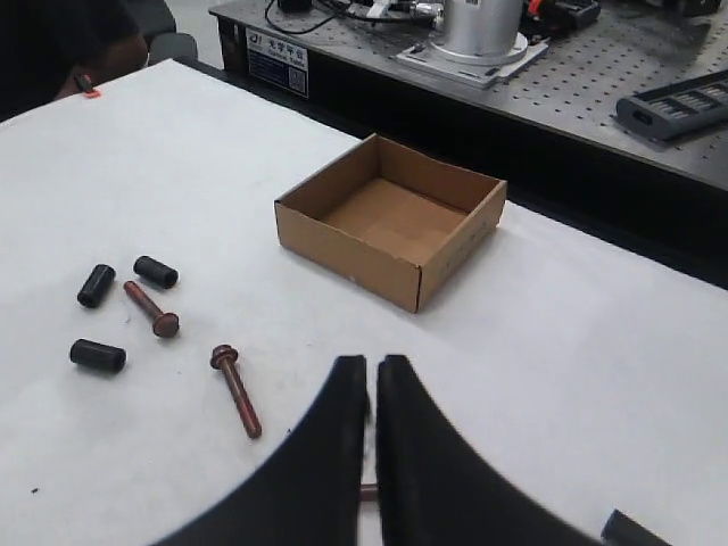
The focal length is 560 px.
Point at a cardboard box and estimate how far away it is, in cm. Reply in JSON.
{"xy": [390, 216], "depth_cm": 54.5}
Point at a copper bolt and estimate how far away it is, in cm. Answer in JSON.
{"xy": [223, 358], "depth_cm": 40.0}
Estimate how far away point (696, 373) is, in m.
0.419
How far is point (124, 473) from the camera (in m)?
0.348
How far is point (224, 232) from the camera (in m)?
0.523
